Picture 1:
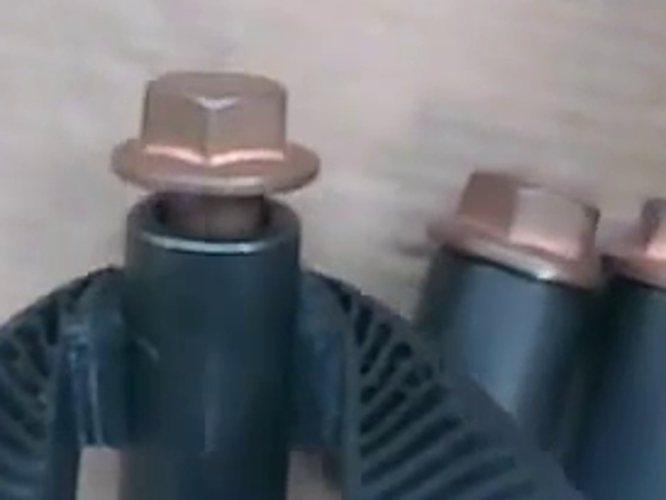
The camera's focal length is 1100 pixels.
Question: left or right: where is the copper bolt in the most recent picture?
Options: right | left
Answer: right

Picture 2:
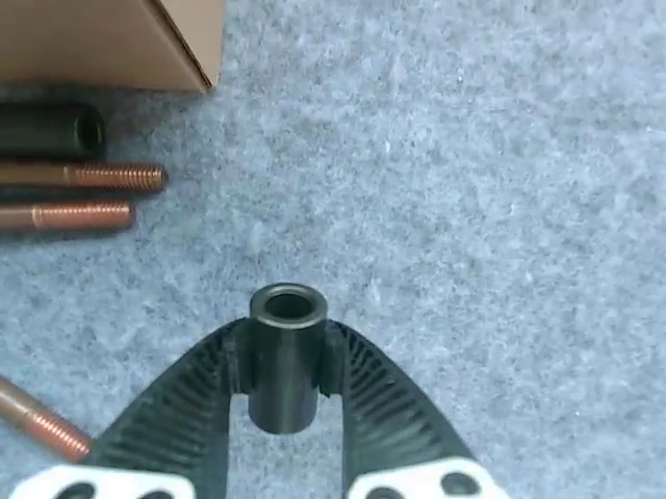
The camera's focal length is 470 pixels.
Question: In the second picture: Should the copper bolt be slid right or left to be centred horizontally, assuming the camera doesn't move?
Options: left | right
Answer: right

